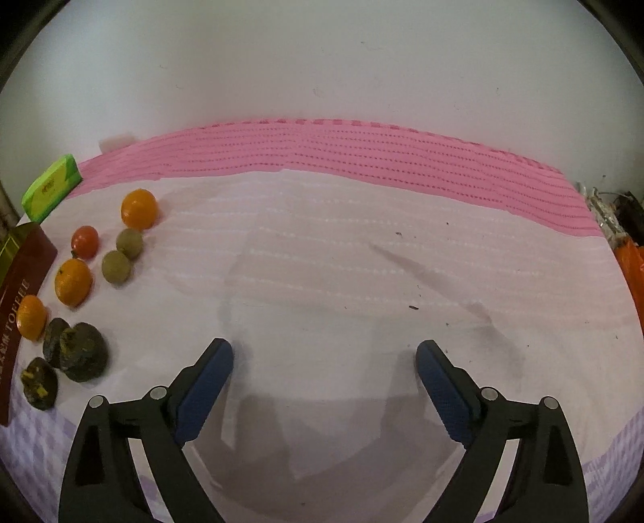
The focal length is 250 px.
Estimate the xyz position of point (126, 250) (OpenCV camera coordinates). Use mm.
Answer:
(-144, -17, 137)

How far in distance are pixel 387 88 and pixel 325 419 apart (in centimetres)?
35.3

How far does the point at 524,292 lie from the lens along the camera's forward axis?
14.3 centimetres

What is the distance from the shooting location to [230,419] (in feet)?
0.316

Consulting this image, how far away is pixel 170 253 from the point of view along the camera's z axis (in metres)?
0.154

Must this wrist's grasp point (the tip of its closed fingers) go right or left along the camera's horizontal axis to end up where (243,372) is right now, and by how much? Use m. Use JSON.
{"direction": "left", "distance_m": 0.041}

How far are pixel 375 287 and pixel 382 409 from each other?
6.9 cm

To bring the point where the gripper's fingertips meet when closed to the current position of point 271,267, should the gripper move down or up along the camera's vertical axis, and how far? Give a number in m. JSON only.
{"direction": "up", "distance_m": 0.040}

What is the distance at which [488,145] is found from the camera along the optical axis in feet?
0.922

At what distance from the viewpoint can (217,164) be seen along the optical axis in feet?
0.741

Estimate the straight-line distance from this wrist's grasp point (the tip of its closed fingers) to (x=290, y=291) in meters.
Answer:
0.034

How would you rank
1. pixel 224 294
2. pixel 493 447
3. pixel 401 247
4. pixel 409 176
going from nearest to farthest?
pixel 493 447
pixel 224 294
pixel 401 247
pixel 409 176

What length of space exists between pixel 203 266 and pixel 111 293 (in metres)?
0.082

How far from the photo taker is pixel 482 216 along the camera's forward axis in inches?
7.50

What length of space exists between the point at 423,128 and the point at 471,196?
151 mm

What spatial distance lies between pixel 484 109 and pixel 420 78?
0.106 metres

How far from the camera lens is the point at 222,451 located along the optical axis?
8.6 cm

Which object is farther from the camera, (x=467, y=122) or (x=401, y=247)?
(x=467, y=122)

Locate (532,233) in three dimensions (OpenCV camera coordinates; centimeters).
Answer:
(21.3, -4.1, 18.5)

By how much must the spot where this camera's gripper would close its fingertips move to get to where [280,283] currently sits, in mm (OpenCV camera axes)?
(-27, -31, 13)

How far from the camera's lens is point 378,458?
8.8 cm

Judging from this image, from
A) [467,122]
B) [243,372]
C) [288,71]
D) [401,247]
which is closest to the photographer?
[243,372]

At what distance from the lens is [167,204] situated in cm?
18.8

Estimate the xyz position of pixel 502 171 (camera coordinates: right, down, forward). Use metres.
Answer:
(0.232, -0.132, 0.241)

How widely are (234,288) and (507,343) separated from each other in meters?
0.173

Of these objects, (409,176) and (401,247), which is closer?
(401,247)
